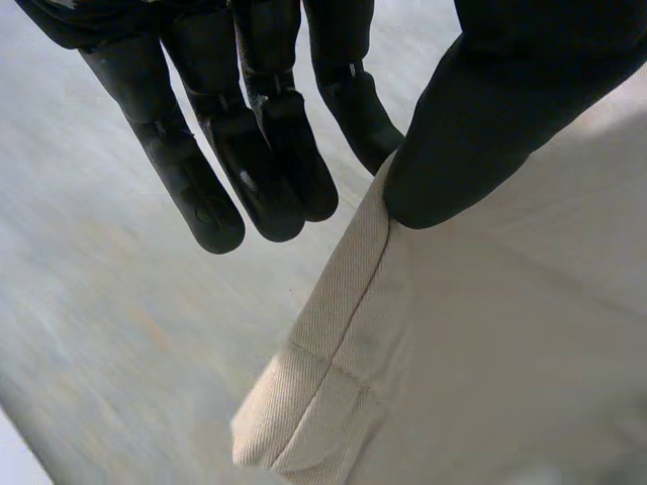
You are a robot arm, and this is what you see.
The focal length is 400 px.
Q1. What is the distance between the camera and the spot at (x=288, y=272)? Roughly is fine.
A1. 59 centimeters

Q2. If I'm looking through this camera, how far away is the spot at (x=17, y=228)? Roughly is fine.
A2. 64 centimeters

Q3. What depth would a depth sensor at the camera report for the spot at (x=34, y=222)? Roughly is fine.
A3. 65 centimeters

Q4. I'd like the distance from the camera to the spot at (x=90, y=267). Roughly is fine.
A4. 62 centimeters

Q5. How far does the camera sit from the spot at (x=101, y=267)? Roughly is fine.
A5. 62 centimeters

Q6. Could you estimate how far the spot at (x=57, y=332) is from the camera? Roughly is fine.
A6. 59 centimeters

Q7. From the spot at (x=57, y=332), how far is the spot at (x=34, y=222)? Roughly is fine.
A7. 19 centimeters

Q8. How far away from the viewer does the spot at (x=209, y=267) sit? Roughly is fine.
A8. 60 centimeters

